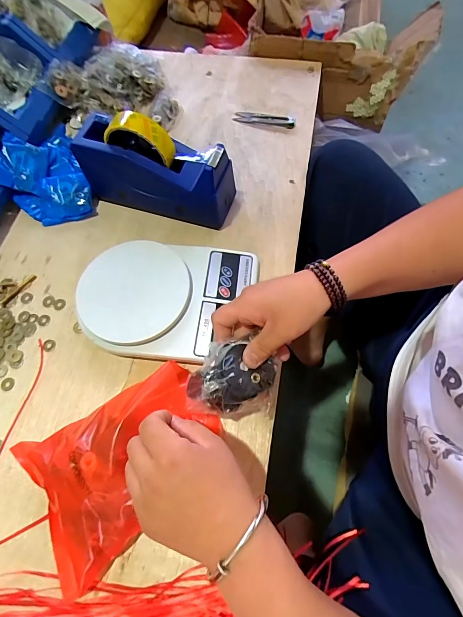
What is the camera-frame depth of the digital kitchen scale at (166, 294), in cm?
42.1
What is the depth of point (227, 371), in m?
0.321
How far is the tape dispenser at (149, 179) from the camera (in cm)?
45.4
